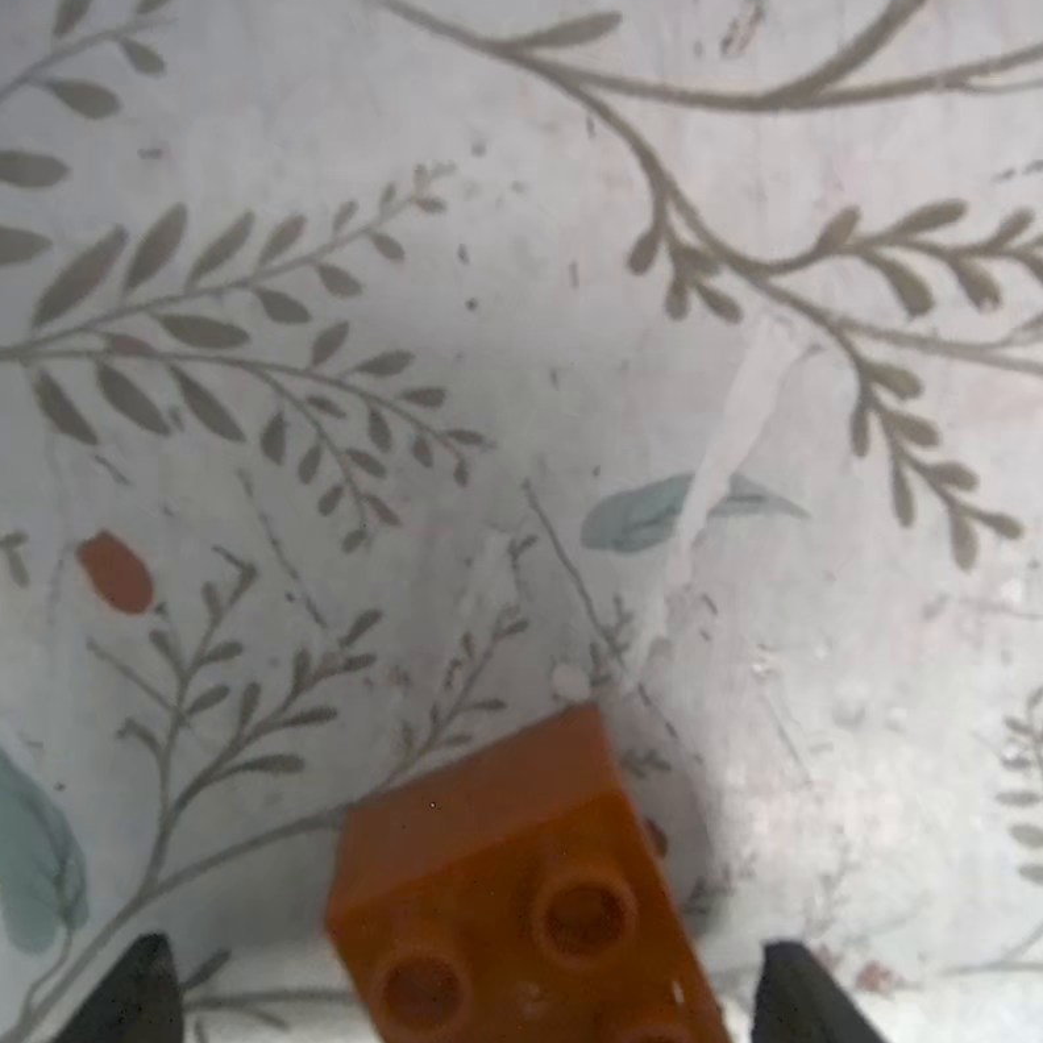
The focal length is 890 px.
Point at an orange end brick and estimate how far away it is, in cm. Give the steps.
Position in the image: (508, 933)
Opposite edges: (370, 1016), (668, 891)
Apparent size = sqrt((668 - 370)^2 + (1016 - 891)^2) = 323 px
Actual size ≈ 2.9 cm
Depth = focal length * actual size / apparent size = 890 * 2.9 / 323 = 8.0 cm
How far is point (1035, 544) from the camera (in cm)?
10.0
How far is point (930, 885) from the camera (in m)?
0.106
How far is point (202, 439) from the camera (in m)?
0.095
